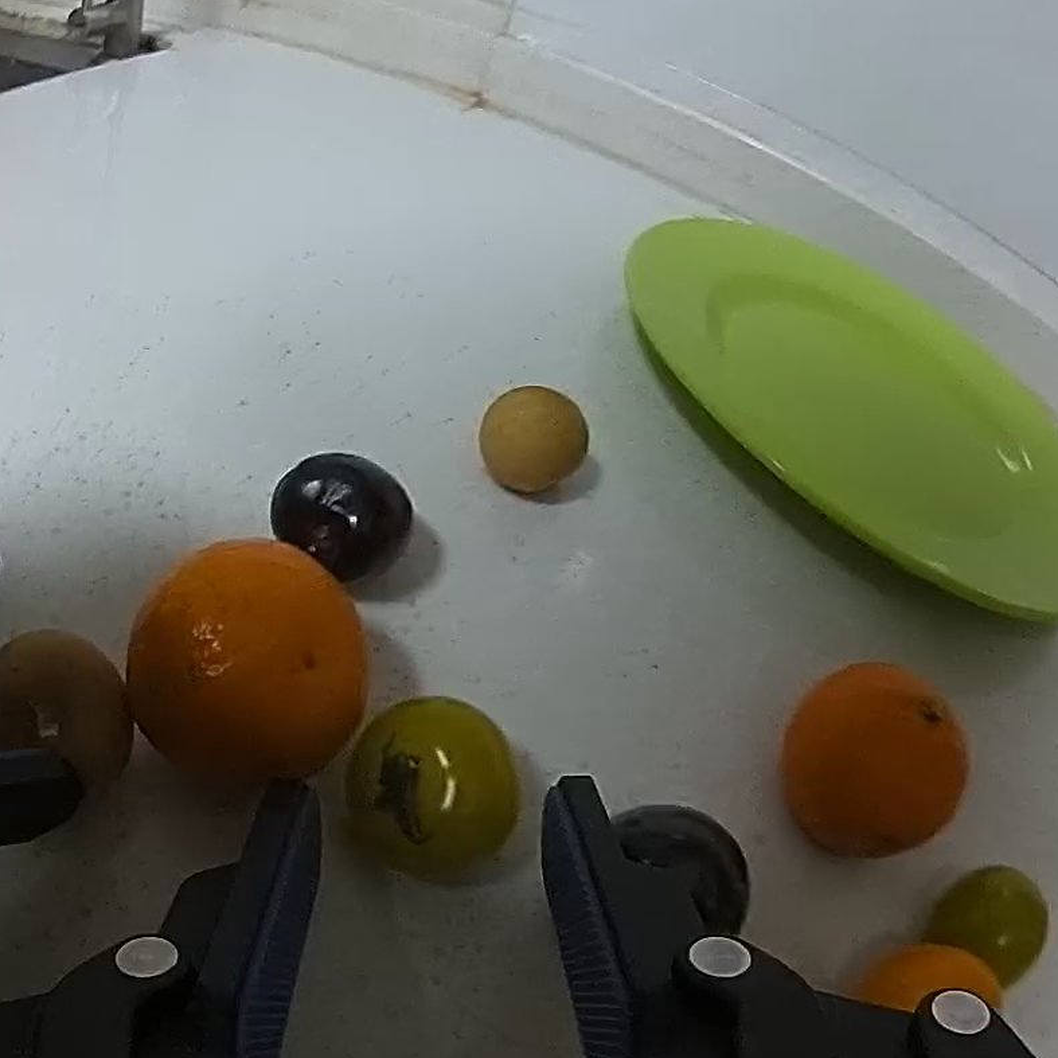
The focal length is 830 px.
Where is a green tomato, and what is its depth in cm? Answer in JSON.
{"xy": [433, 785], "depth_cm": 12.0}
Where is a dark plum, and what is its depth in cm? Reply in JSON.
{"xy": [342, 514], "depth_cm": 15.7}
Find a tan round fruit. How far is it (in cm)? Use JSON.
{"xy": [530, 440], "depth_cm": 18.9}
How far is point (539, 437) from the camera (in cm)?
18.8
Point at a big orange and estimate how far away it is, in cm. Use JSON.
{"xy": [245, 656], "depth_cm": 11.7}
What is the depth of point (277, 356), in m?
0.218
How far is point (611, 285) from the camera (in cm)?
29.0
